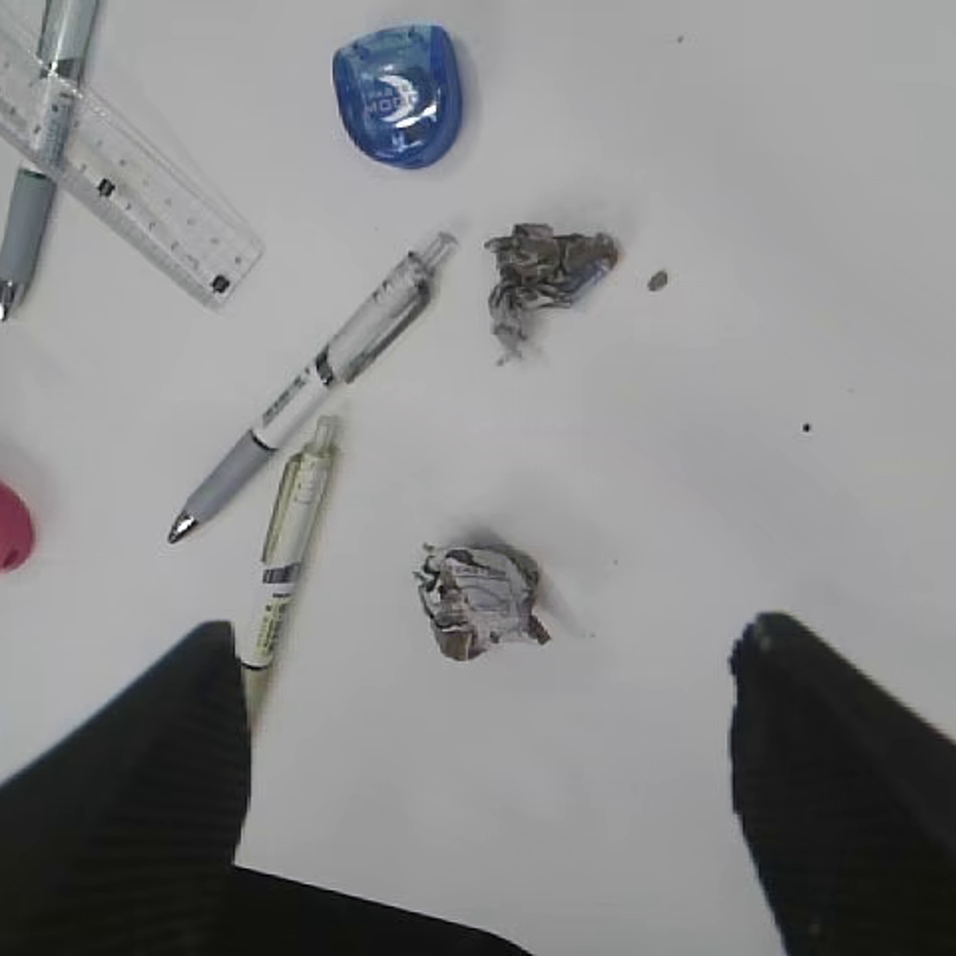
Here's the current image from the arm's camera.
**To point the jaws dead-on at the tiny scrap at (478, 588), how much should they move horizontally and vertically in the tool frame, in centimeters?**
Go 0.1 centimeters to the right and 9.6 centimeters down.

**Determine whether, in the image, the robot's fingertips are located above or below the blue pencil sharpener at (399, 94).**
The robot's fingertips appear below the blue pencil sharpener at (399, 94) in the image.

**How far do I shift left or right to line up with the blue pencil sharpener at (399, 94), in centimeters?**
2.1 centimeters to the left, approximately.

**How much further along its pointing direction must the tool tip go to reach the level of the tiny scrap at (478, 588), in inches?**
Still 6.3 inches.

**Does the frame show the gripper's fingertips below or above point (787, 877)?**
The gripper's fingertips appear above point (787, 877) in the frame.

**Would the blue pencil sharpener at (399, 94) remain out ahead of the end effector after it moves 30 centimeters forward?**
No.

